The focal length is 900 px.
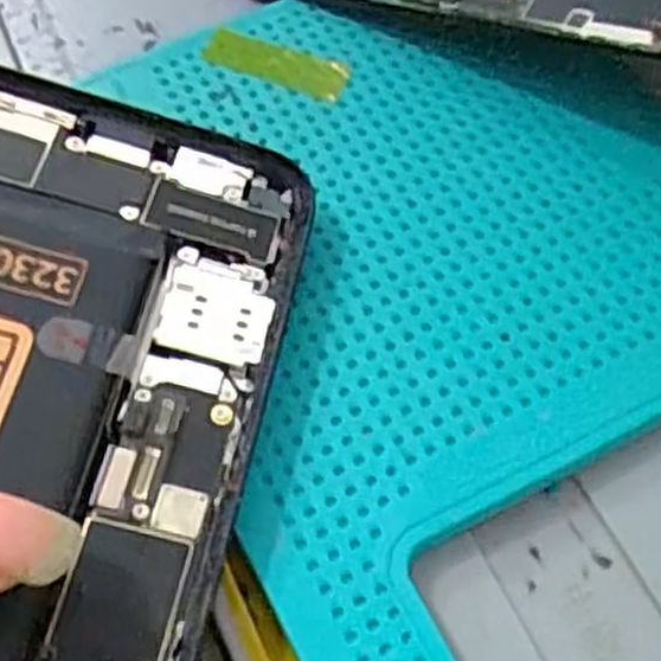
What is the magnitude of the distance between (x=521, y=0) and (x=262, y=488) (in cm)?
10.6

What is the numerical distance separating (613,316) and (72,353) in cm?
9.0

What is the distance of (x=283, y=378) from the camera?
0.505ft

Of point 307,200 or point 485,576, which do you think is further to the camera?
point 307,200

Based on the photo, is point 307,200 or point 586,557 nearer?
point 586,557

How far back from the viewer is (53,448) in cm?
13.6

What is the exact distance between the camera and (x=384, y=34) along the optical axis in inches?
7.62

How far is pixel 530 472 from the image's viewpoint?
14.2cm

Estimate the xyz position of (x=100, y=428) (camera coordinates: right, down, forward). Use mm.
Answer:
(-35, 15, 139)

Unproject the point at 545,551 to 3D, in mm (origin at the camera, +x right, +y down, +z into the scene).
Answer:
(35, 35, 141)

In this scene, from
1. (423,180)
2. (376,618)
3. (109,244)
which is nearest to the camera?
(376,618)

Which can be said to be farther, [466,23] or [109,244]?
[466,23]

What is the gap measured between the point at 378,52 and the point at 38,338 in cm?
9.4

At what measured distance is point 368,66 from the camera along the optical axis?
19.1 centimetres

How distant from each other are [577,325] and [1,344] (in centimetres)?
9.4

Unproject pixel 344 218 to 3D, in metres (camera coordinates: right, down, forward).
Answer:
(0.003, -0.020, 0.171)

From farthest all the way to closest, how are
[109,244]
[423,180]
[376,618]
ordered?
[423,180], [109,244], [376,618]

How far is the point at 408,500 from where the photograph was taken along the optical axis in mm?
140

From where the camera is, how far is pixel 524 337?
0.155 m

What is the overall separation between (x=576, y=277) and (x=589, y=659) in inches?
2.61

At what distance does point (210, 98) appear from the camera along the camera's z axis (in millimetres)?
193

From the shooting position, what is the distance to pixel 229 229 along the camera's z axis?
0.161m
